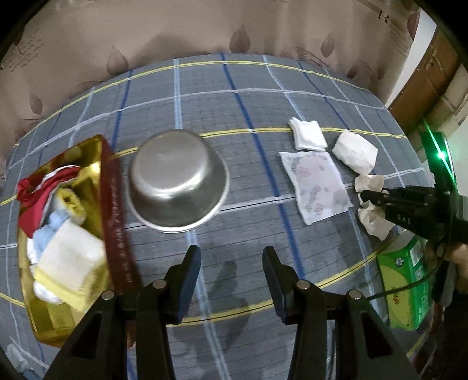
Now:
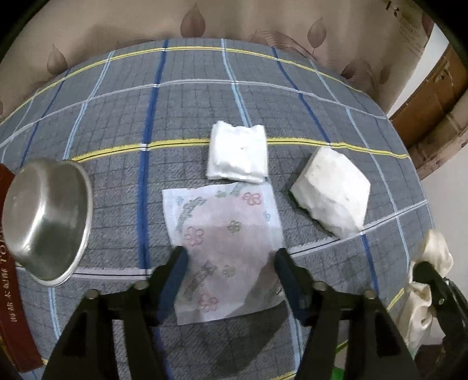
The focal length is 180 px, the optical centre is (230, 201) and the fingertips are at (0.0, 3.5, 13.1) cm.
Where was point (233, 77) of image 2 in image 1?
[283, 88]
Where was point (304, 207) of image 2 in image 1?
[341, 158]
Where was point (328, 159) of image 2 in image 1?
[349, 135]
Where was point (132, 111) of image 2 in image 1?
[229, 108]
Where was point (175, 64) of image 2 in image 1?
[239, 75]
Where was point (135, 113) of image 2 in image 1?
[232, 109]
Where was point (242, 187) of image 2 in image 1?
[315, 153]
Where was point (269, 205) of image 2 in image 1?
[329, 161]
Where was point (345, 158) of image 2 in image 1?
[359, 135]
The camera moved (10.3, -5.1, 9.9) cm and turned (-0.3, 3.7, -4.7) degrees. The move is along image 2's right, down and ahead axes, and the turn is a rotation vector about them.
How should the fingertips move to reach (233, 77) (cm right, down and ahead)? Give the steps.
Same point in image 1: (283, 88)
Lens distortion: too large to triangulate
Depth by eye: about 20.9 cm
Right of the camera: about 0.4 cm
Down from the camera: about -17.5 cm
From the fingertips = (right, down, depth) - fingertips = (0.4, -17.5, 20.9) - (0.0, 3.5, 13.1) = (0.4, -21.0, 7.8) cm
Is that point where the fingertips would close? no
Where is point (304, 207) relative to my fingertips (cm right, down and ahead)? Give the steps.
Same point in image 1: (341, 158)
Lens distortion: too large to triangulate
Depth by eye: about 14.0 cm
Right of the camera: about 6.1 cm
Down from the camera: about 0.4 cm
From the fingertips = (right, down, depth) - fingertips = (6.1, 0.4, 14.0) - (0.0, 3.5, 13.1) = (6.1, -3.1, 0.9) cm
Is that point where the fingertips would close? no
